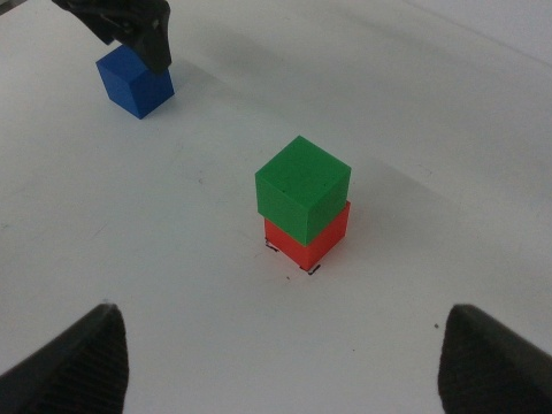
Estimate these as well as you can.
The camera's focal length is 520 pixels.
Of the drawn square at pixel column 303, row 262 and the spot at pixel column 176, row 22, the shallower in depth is the drawn square at pixel column 303, row 262.
